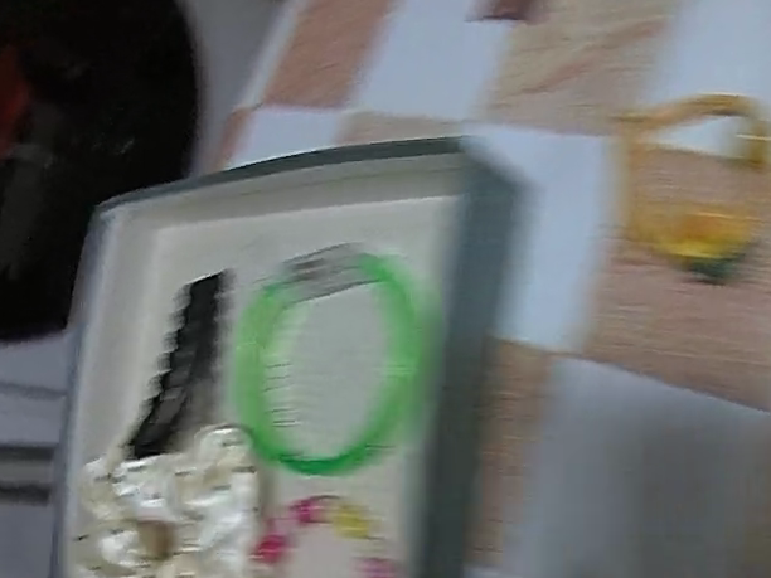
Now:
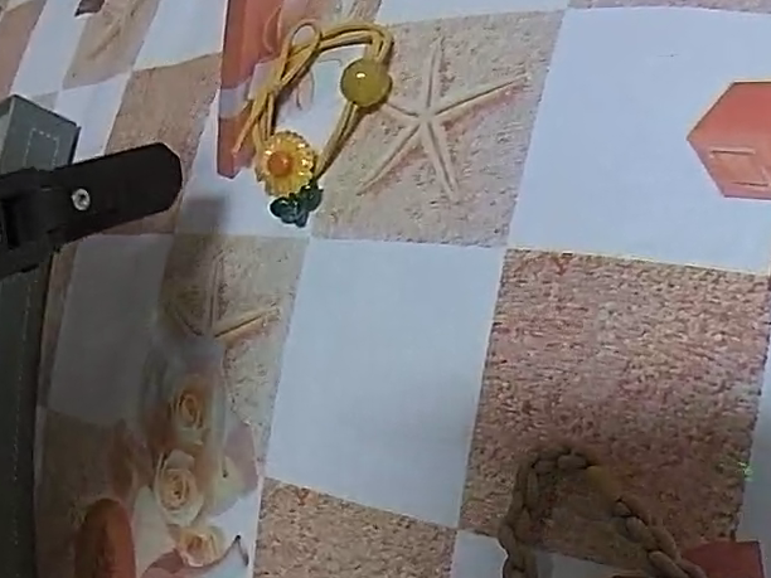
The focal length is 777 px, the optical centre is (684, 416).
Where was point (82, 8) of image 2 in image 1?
[489, 11]
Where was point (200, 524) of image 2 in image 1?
out of view
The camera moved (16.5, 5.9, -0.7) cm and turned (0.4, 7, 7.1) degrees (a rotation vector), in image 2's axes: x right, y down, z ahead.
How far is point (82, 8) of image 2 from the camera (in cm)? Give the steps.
Same point in image 1: (489, 11)
Lens distortion: too large to triangulate
Depth ≈ 24.1 cm
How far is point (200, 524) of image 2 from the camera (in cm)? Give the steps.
Same point in image 1: out of view, so can't triangulate
Depth ≈ 19.4 cm
